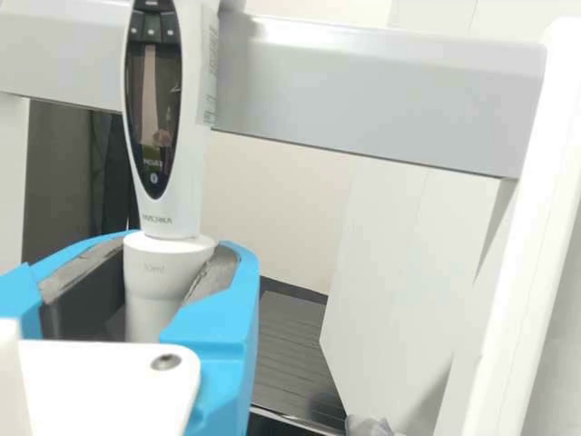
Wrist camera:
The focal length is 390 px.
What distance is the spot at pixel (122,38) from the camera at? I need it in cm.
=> 18.2 cm.
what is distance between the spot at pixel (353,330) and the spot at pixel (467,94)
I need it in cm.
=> 30.4 cm.
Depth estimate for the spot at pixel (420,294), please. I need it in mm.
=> 292 mm.
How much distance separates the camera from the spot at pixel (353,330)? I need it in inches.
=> 16.1 in.
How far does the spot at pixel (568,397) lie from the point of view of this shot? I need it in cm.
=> 18.0 cm.
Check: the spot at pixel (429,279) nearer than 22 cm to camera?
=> No.
